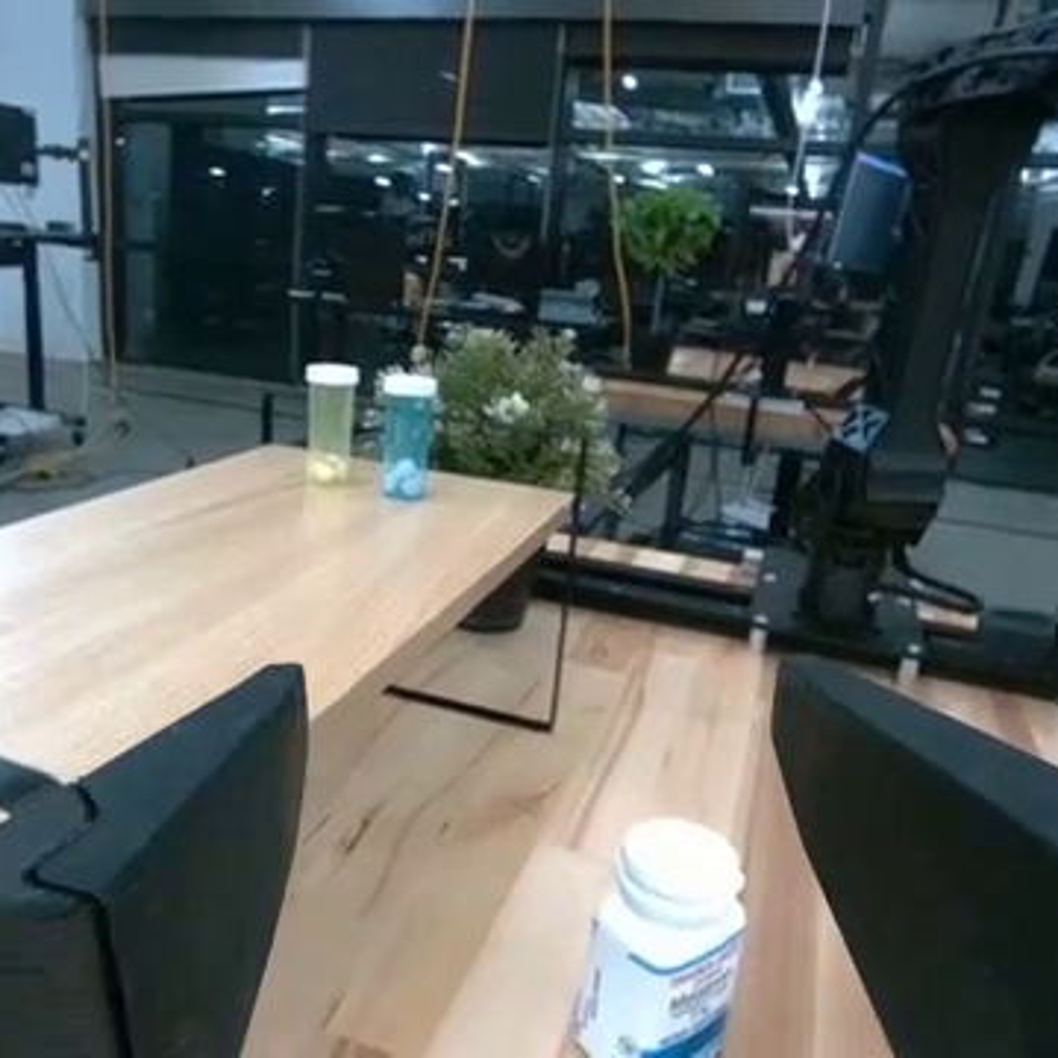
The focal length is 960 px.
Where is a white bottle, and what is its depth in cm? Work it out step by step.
Location: (668, 924)
Edge pixels: (594, 930), (739, 956)
Apparent size = √((739 - 594)² + (956 - 930)²) = 147 px
Actual size ≈ 5.0 cm
Depth = focal length × actual size / apparent size = 960 × 5.0 / 147 = 32.7 cm
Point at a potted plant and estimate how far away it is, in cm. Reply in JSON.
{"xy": [668, 218], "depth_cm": 239.6}
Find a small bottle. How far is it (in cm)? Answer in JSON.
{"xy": [407, 386], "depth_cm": 48.1}
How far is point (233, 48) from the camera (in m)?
4.21
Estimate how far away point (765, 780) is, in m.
0.54
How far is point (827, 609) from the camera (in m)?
0.72
